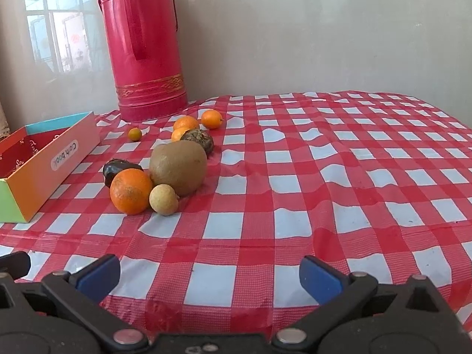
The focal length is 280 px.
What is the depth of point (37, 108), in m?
0.690
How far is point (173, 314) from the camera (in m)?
0.158
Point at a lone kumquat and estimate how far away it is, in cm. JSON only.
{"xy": [134, 134], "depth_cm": 42.6}
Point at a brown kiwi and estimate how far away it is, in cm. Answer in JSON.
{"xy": [177, 169], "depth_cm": 25.2}
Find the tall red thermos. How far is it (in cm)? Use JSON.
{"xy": [143, 39], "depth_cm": 44.4}
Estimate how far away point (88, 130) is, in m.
0.408
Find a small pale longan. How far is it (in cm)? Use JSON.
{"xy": [163, 199], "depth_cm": 23.6}
